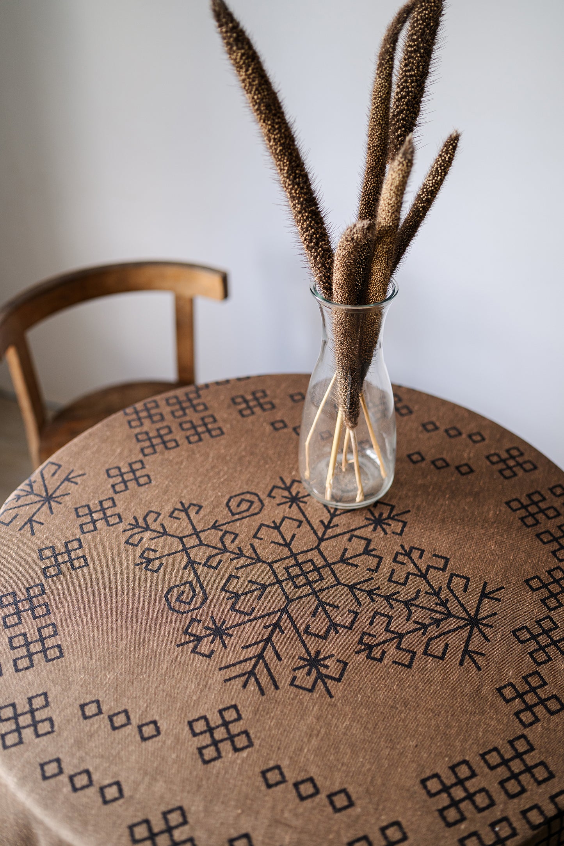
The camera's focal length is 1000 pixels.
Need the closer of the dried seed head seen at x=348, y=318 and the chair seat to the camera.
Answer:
the dried seed head
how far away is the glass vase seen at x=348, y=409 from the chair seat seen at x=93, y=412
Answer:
0.72 meters
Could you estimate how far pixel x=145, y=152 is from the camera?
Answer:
1.81 meters
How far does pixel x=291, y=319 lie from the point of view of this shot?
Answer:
1.90 meters
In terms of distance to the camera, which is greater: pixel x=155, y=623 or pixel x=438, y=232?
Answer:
pixel x=438, y=232
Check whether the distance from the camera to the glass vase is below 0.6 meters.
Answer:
no
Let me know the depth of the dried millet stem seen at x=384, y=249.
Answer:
1.00 meters
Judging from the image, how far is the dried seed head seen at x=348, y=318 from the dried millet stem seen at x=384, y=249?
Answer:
0.08 meters
